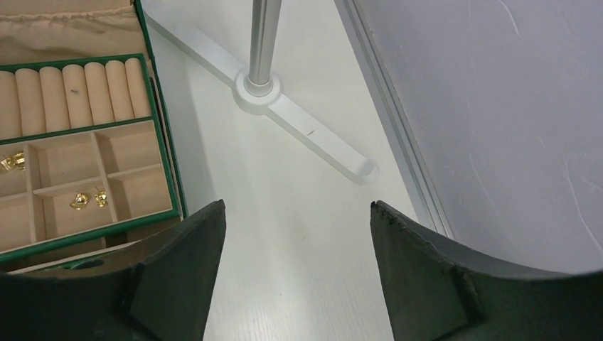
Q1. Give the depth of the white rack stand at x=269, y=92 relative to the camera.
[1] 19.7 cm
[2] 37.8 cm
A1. 2

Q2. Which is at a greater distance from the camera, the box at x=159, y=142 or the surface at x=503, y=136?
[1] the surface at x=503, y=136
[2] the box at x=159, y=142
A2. 1

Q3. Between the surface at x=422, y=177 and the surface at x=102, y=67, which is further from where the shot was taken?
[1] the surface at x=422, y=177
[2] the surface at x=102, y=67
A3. 1

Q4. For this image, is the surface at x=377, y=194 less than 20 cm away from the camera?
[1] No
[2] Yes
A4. 1

